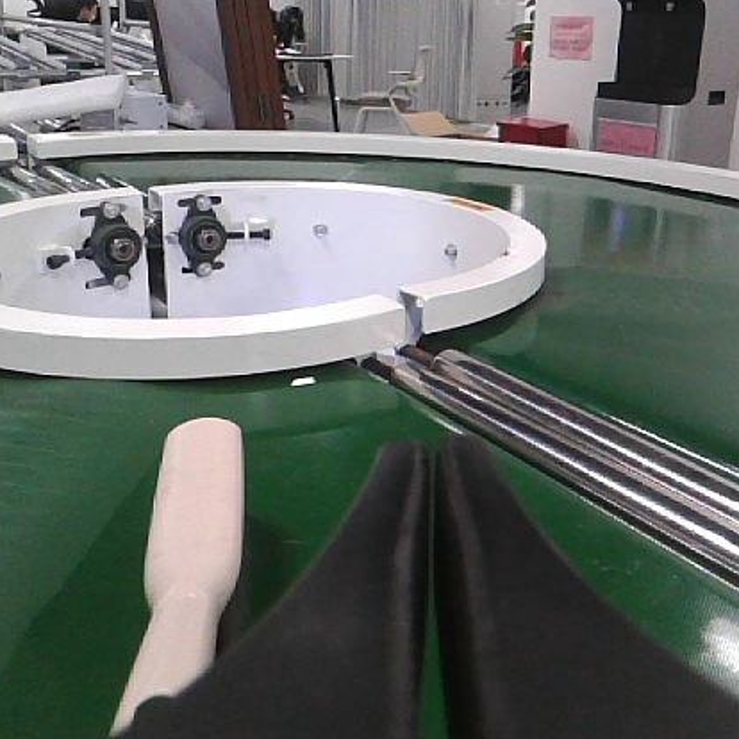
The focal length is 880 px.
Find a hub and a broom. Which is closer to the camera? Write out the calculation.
Hub: pixel (213, 302), depth ≈ 116.6 cm
Broom: pixel (190, 545), depth ≈ 34.9 cm
Depths: 34.9 < 116.6
Closer: broom
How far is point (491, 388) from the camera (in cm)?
64.5
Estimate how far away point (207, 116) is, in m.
2.259
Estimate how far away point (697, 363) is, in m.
0.709
